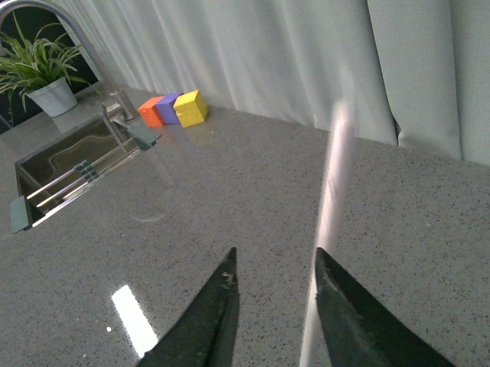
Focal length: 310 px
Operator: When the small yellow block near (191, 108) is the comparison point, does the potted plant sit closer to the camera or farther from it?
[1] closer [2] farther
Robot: [2]
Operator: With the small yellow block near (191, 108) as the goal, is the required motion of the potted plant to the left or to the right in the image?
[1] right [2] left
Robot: [1]
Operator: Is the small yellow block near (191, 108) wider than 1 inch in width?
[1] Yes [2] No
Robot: [1]
